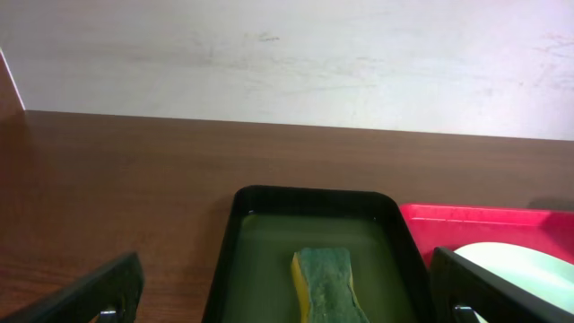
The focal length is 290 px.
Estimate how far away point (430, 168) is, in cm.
49.7
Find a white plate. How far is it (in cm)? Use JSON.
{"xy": [534, 270], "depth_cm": 30.5}
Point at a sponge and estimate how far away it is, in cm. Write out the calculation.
Pixel: (321, 273)
Endpoints: (296, 293), (352, 282)
Apparent size = √((352 − 296)² + (293 − 282)²) = 57 px
Real size ≈ 5.0 cm
Distance = focal length × real size / apparent size = 290 × 5.0 / 57 = 25.4 cm
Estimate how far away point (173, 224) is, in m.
0.344
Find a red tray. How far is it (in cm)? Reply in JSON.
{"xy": [445, 225], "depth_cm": 36.9}
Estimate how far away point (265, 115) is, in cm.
60.9
